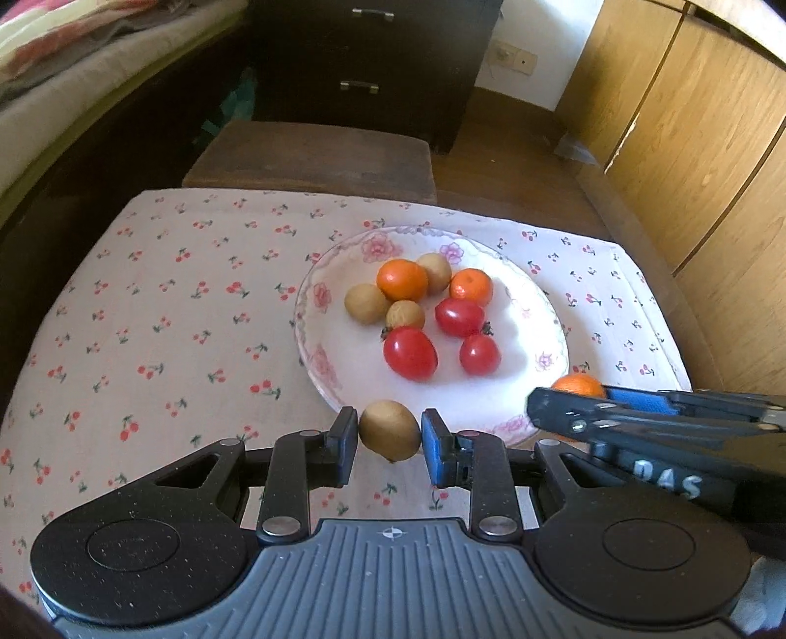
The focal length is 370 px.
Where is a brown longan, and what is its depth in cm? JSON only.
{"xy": [390, 431], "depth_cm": 13.7}
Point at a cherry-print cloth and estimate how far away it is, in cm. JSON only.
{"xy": [162, 315], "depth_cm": 22.7}
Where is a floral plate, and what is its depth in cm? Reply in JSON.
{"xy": [527, 339], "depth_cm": 25.8}
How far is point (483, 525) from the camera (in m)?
0.060
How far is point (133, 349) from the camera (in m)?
0.205
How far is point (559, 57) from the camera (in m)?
0.925
